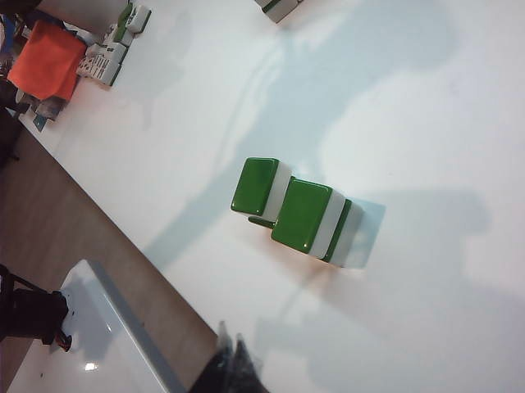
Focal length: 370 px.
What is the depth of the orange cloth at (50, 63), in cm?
82.3
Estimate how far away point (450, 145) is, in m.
0.23
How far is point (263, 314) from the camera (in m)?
0.28
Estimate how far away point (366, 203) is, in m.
0.26
